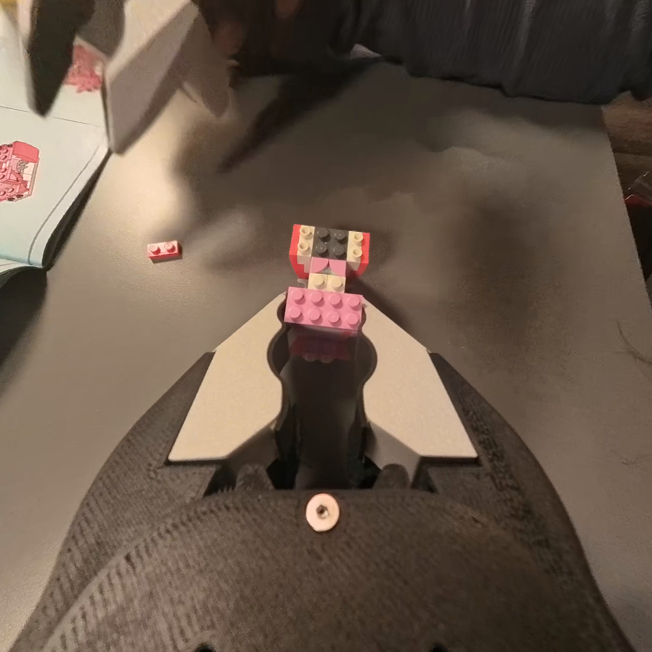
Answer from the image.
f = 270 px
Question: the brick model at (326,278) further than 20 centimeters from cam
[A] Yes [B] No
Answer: [B] No

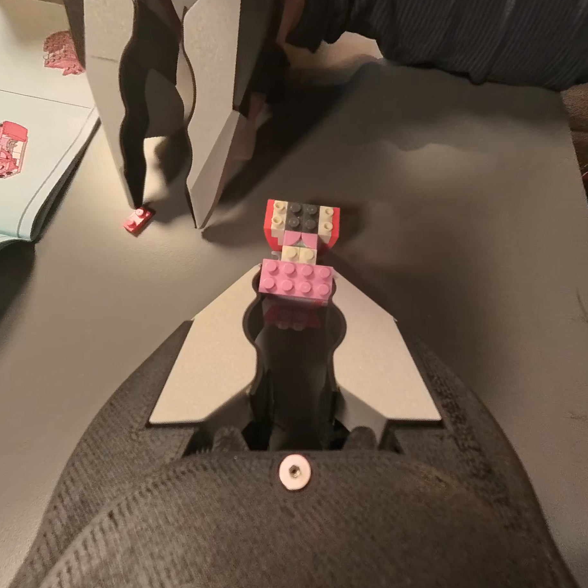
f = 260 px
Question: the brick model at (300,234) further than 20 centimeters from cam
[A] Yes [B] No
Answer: [B] No

